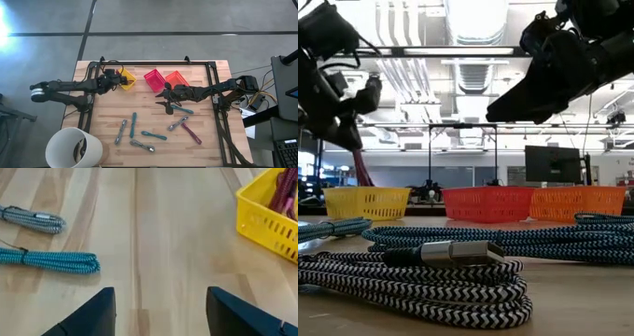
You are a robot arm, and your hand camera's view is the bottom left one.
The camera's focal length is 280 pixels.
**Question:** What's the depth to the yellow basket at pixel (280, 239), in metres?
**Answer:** 0.320 m

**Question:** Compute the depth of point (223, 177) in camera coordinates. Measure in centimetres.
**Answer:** 45.3 cm

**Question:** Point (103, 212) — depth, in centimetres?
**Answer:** 37.0 cm

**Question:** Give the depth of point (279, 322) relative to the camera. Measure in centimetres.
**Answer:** 7.9 cm

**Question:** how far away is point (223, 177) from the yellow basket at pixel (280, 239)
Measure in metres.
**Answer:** 0.171 m

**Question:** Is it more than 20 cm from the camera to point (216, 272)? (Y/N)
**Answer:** Y

